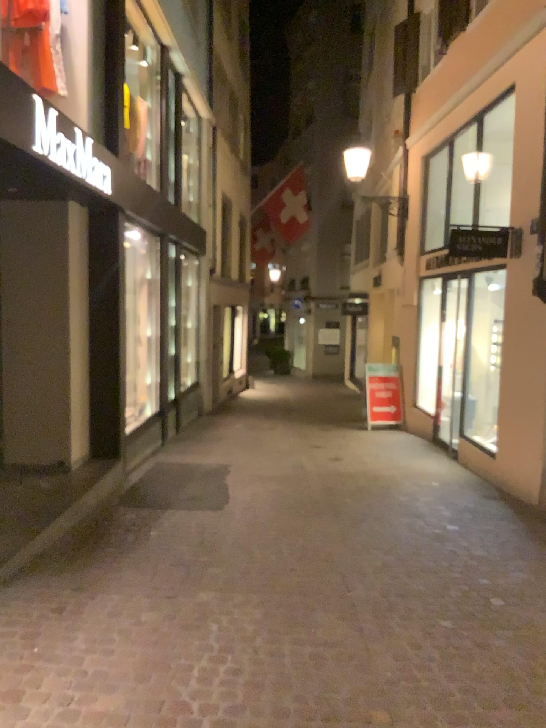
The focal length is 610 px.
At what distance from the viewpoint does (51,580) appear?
12.3ft

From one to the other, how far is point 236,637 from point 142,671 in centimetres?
55

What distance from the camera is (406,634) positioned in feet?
10.8

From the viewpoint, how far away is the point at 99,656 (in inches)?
116

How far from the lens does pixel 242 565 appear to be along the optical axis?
4.19 metres

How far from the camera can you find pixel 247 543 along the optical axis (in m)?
4.65

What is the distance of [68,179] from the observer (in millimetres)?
4789

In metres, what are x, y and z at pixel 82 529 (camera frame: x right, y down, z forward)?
(-1.46, 1.33, 4.72)

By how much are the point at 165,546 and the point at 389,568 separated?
1.62m

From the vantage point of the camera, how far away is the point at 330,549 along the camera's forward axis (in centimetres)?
458

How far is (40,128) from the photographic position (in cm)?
413

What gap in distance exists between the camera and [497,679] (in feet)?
9.45

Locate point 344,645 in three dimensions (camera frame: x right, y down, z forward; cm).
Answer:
(37, 149, 316)

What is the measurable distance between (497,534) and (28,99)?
15.2ft

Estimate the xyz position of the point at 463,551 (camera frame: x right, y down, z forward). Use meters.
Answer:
(1.42, 1.45, 4.54)
